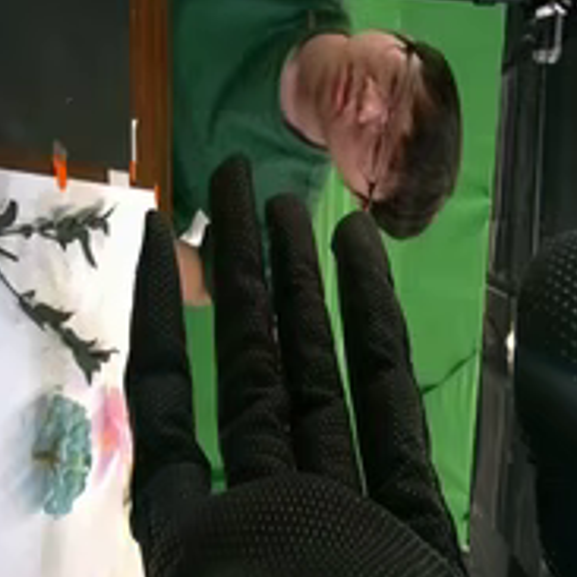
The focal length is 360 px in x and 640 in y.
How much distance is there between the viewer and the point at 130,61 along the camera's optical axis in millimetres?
353

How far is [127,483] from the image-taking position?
35.9cm

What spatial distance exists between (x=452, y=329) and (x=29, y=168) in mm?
1412

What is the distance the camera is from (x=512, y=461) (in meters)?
2.201

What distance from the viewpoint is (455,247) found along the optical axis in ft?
4.448

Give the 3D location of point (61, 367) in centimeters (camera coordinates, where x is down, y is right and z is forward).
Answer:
(3.2, -16.2, 25.5)

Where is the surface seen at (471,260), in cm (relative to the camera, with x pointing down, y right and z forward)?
(-6.1, 70.3, 135.0)

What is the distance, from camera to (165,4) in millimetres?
442

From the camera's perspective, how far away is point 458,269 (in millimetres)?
1359

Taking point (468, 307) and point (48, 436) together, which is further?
point (468, 307)

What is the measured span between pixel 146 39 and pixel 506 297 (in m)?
2.426

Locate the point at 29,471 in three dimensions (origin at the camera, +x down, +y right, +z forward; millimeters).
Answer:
(65, -162, 224)

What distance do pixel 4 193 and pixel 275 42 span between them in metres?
0.423

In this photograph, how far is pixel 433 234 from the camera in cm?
136.2

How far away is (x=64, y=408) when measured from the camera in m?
0.234

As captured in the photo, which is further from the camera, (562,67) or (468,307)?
(562,67)

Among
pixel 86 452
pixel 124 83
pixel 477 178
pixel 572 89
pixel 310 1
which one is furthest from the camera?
pixel 572 89

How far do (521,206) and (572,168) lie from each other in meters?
0.346

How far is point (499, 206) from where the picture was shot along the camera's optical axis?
2.450 meters

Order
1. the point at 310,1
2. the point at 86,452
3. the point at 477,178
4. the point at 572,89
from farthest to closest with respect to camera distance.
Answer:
1. the point at 572,89
2. the point at 477,178
3. the point at 310,1
4. the point at 86,452

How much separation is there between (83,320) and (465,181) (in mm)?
1367

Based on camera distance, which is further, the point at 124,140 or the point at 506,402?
the point at 506,402

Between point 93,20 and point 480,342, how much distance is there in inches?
56.31
